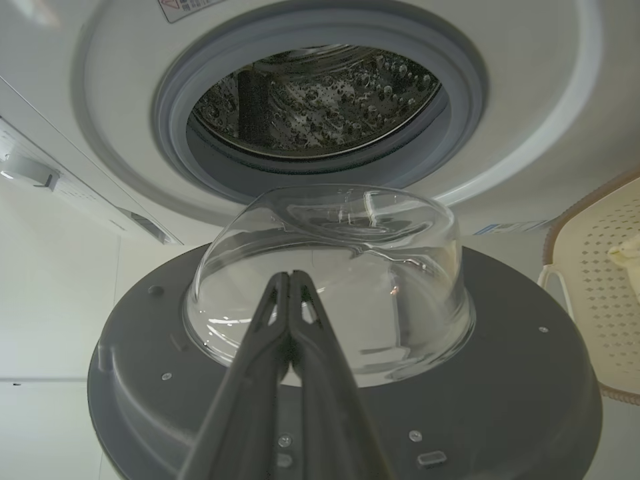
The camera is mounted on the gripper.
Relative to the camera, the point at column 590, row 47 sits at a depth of 25.1 cm.
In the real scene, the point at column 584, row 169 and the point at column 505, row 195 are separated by 10.2 cm, point to point.
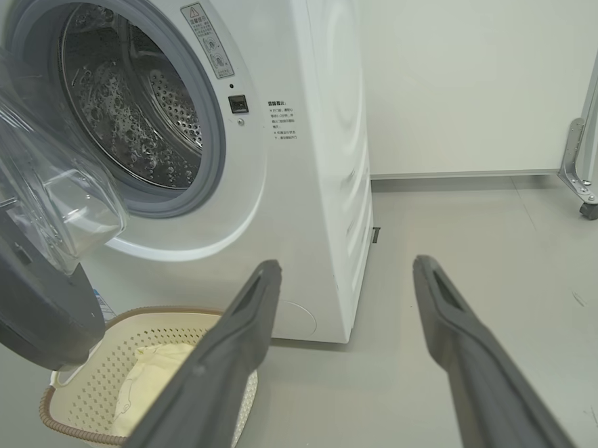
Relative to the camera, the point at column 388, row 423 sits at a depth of 50.6 cm.
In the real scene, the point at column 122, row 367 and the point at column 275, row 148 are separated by 48.8 cm, point to point.
